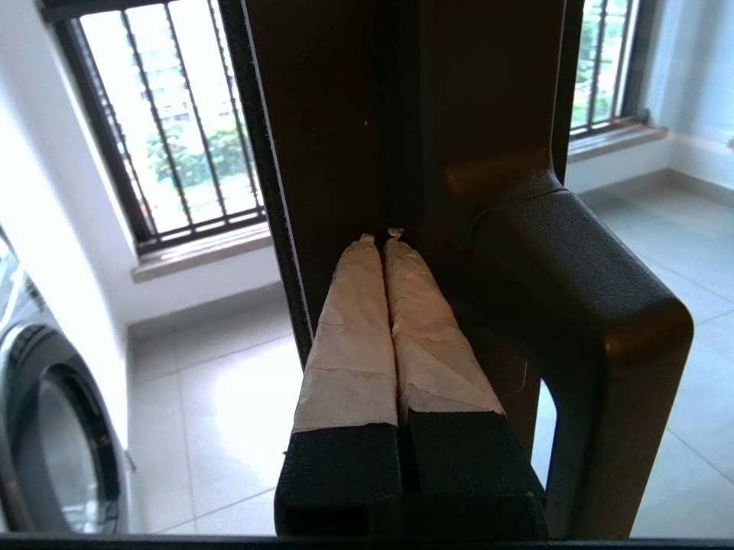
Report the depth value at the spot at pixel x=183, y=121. 1.68 m.
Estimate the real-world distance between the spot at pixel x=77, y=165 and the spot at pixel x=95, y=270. 0.36 m.
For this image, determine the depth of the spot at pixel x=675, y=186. 2.41 m.
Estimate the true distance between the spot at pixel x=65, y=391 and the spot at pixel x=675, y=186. 2.62 m.
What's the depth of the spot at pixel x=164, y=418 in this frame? 1.51 m.
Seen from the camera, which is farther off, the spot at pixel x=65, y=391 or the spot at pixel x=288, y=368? The spot at pixel x=288, y=368.
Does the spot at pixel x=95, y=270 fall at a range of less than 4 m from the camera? Yes.
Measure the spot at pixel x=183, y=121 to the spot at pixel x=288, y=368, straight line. 0.93 m.
